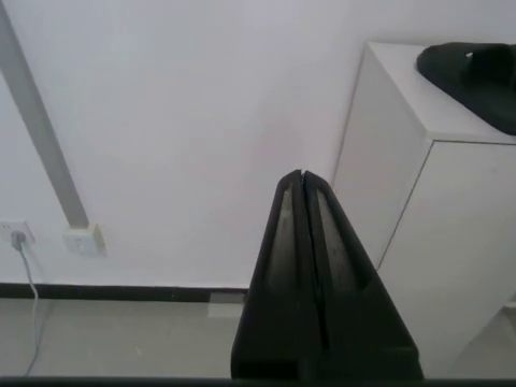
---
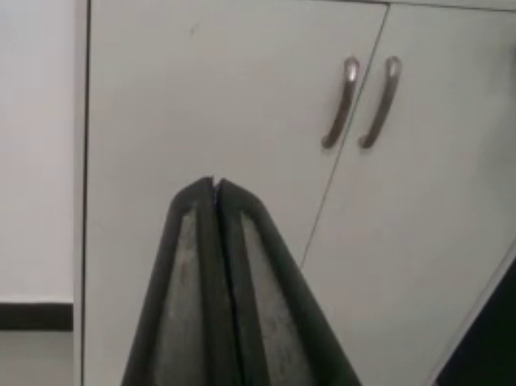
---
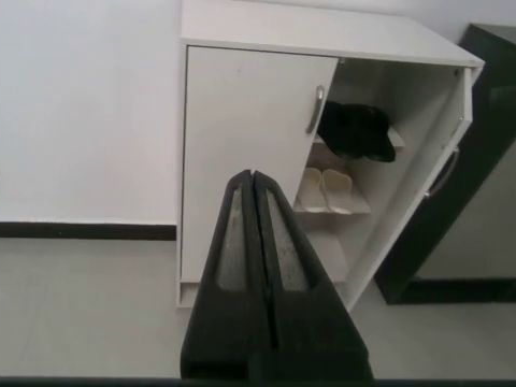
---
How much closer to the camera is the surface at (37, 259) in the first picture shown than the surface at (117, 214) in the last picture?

6.5 inches

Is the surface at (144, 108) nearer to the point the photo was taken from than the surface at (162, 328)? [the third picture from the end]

Yes

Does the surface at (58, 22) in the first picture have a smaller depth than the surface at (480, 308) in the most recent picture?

Yes

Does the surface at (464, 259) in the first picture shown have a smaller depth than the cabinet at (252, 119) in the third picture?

Yes

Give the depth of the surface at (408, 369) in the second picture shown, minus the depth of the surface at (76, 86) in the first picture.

11.7 inches

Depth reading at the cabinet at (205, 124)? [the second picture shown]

About 22.1 inches

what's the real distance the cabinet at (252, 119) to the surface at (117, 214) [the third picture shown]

About 26.0 inches

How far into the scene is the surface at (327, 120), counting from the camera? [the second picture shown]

About 23.4 inches

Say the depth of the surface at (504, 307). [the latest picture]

About 48.3 inches

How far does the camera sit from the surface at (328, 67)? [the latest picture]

About 22.6 inches

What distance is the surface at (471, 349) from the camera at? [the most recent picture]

About 43.1 inches

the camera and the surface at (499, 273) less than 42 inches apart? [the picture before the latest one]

Yes

